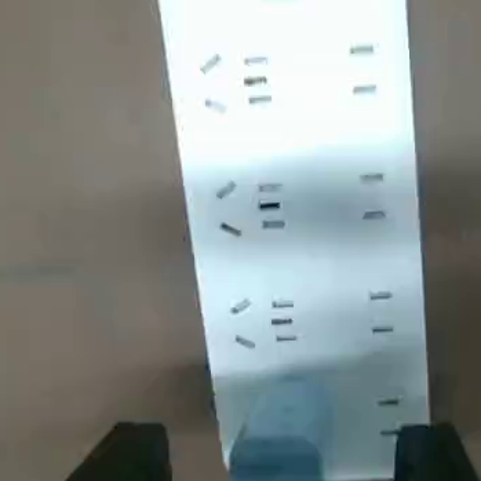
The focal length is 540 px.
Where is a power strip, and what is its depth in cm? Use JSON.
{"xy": [290, 167], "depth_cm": 18.3}
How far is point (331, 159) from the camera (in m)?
0.182
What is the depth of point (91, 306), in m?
0.213
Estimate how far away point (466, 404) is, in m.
0.224
